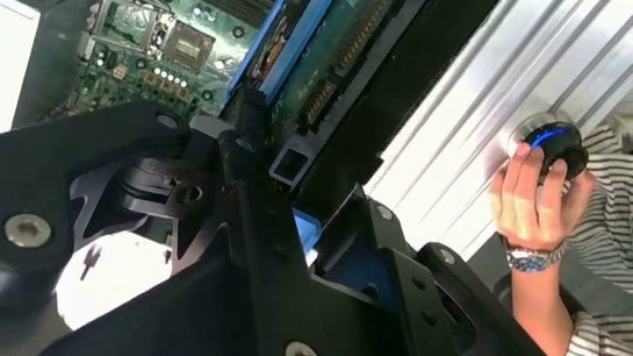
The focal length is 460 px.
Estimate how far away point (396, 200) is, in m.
0.57
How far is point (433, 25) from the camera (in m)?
0.11
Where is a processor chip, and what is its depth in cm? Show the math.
Position in the image: (187, 47)
Opposite edges: (170, 38), (207, 56)
Apparent size = √((207 - 170)² + (56 - 38)²) = 41 px
Actual size ≈ 4.1 cm
Depth = focal length · actual size / apparent size = 460 · 4.1 / 41 = 46.0 cm
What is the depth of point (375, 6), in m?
0.11
